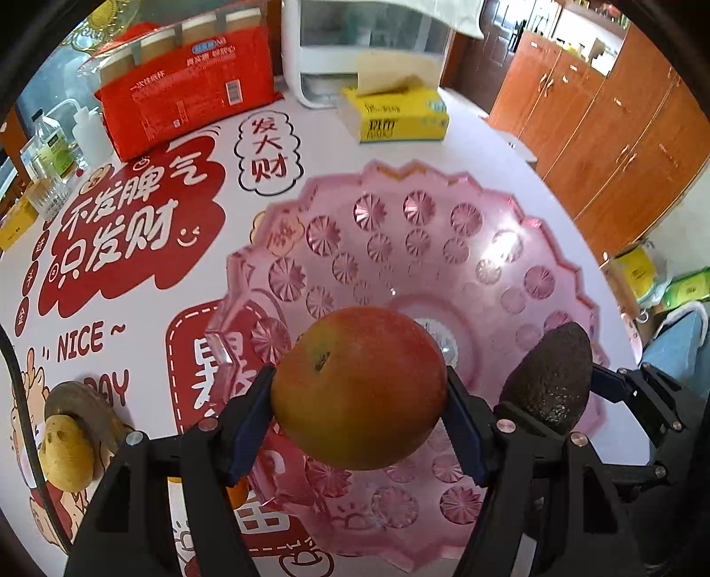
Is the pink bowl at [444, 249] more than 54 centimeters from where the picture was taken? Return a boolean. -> false
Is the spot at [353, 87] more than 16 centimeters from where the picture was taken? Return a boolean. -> true
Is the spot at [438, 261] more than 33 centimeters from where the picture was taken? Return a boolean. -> false
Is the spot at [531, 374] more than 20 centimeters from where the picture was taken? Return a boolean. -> false
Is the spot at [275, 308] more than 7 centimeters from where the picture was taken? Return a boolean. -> true
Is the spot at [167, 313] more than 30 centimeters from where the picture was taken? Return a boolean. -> false
